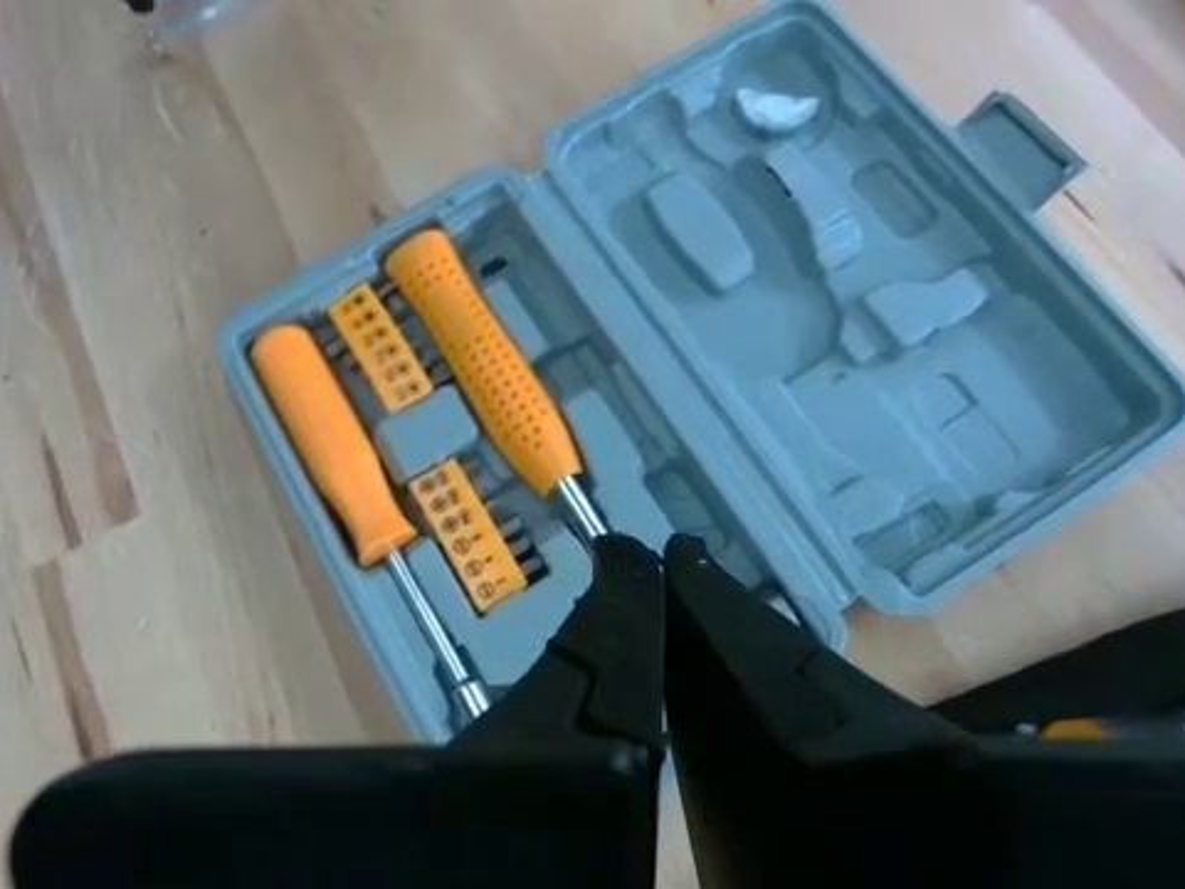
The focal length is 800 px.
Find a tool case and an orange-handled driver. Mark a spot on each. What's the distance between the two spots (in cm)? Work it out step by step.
Tool case: at (860, 386), depth ≈ 25.8 cm
Orange-handled driver: at (514, 406), depth ≈ 25.2 cm
Offset across the image ≈ 11.1 cm
Depth offset = 25.8 − 25.2 = 0.6 cm
Straight-line distance = √(offset across the image² + depth offset²) = √(11.1² + 0.6²) = 11.1 cm
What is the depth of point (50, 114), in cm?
33.7
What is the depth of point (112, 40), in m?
0.347
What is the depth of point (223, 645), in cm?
26.3
